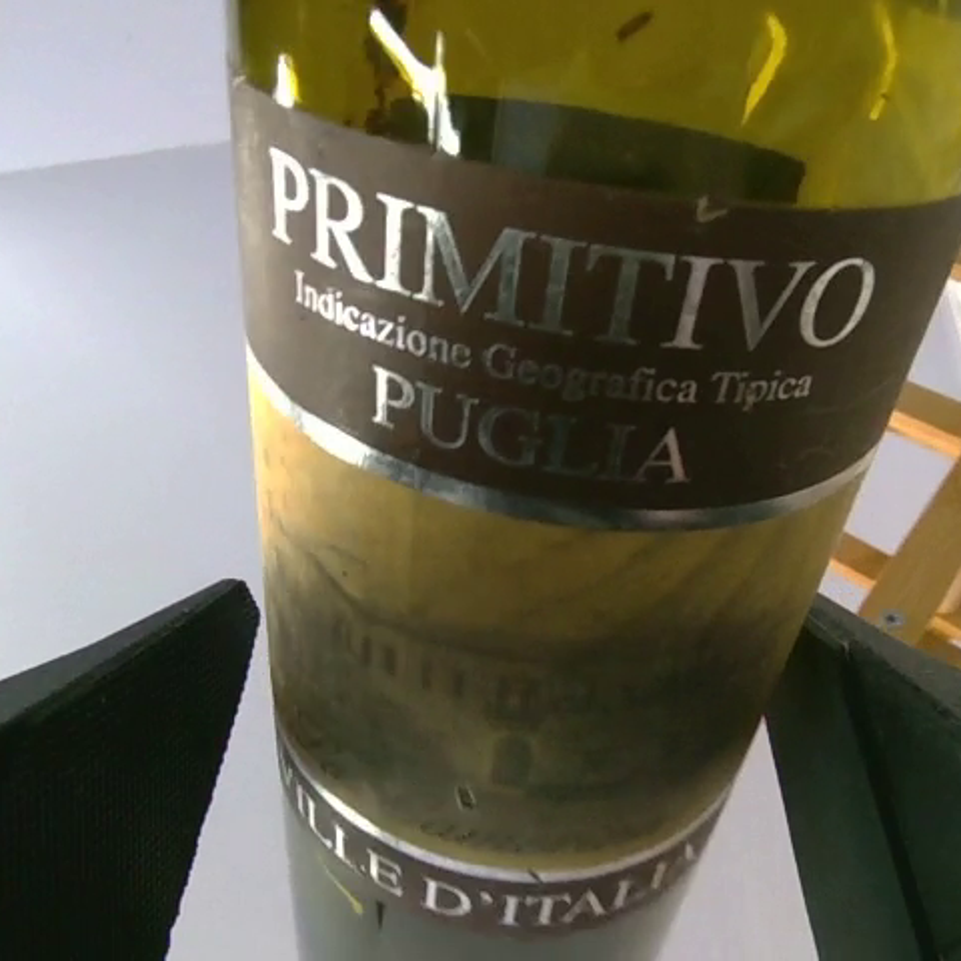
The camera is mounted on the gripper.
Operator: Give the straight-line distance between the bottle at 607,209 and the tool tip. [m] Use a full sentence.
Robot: The bottle at 607,209 is located 0.098 metres from the end effector's fingertips.
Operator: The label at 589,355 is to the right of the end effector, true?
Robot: Yes
